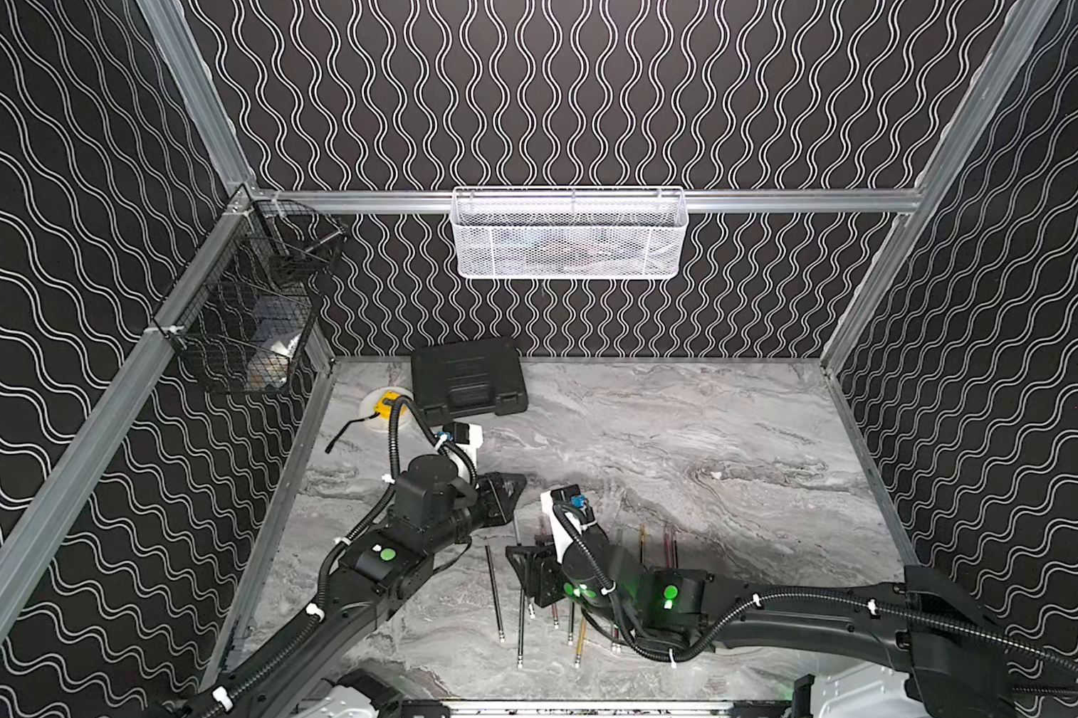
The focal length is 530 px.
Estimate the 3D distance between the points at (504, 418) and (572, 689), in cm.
53.2
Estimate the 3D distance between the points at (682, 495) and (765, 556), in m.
0.177
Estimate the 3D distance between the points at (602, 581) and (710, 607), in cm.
11.5
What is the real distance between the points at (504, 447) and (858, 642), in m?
0.733
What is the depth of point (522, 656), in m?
0.826
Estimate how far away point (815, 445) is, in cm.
108.6
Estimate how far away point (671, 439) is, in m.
1.096
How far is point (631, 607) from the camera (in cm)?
55.8
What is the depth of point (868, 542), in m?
0.953
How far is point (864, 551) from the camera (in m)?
0.938
